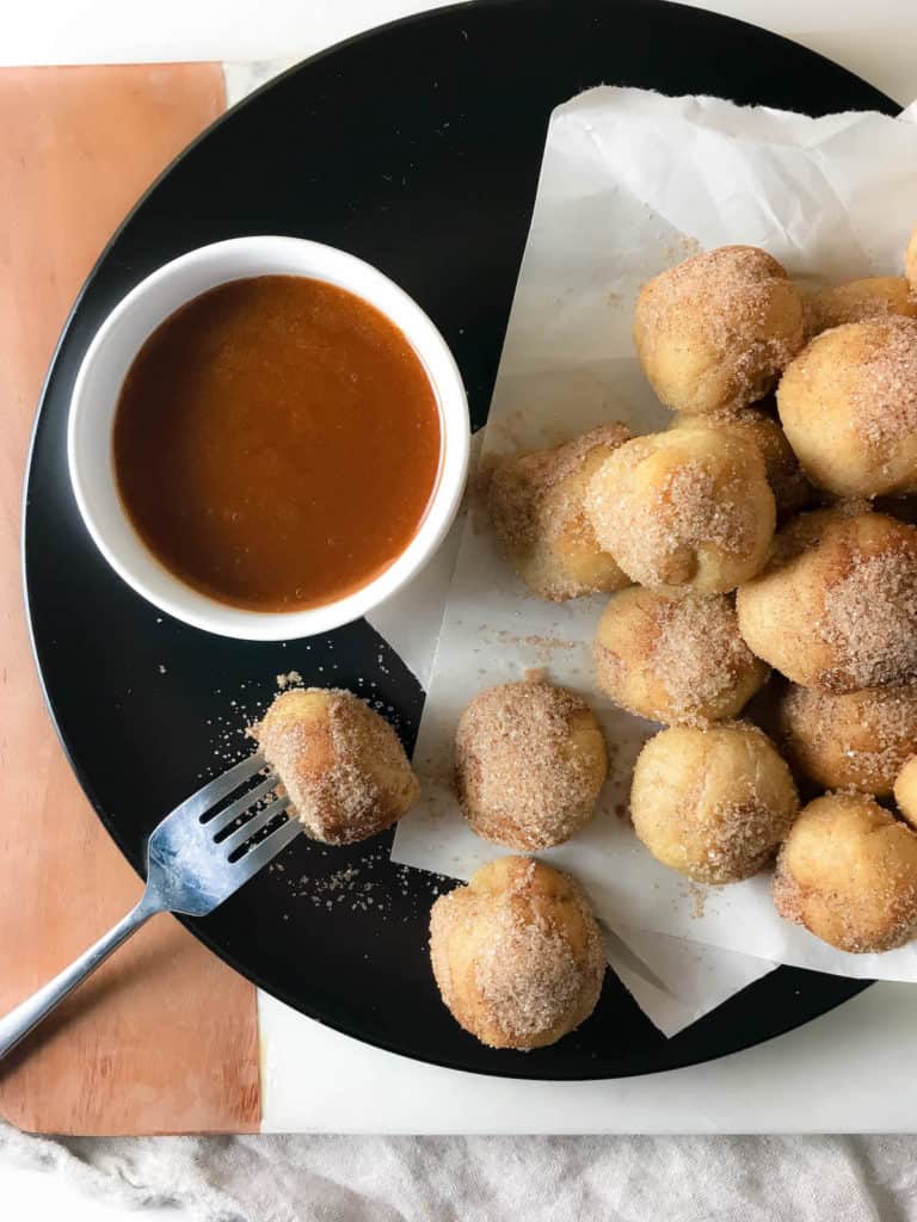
Operator: Depth reading at the white ramekin? Roughly is fine. Tell me briefly.
Robot: About 39 cm.
Operator: For this image, determine the depth of the caramel sauce @ [275, 443]. Roughly is fine. Tell me briefly.
Robot: Close to 39 cm.
Operator: What gripper opening do I need for the golden brown dough ball @ [516, 955]? Roughly is fine. Tell me briefly.
Robot: roughly 4 cm
Operator: In the real world, how wide is the white ramekin? Roughly is fine. Tell me briefly.
Robot: It's about 9 cm across.
